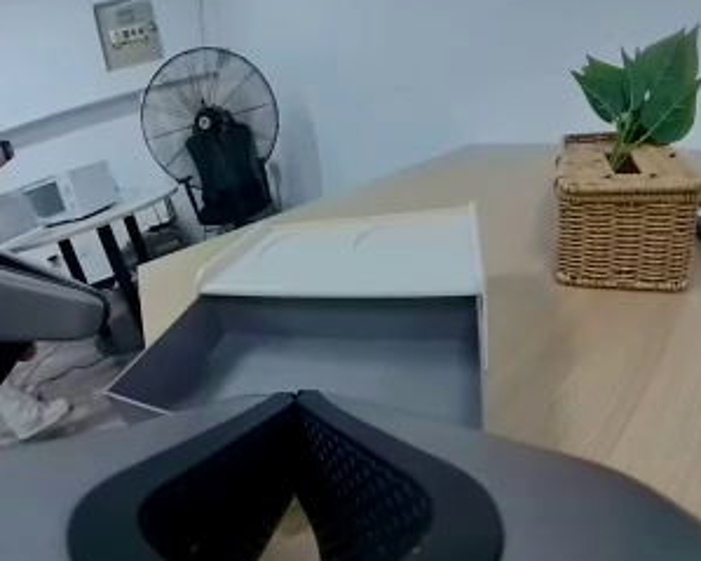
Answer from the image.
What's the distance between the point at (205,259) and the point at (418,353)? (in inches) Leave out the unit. 17.4
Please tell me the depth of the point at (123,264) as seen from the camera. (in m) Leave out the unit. 1.561
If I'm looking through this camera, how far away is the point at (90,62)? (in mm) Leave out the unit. 1845
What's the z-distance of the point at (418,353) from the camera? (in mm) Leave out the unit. 275
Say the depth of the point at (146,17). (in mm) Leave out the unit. 1945
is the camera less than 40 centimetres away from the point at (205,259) no
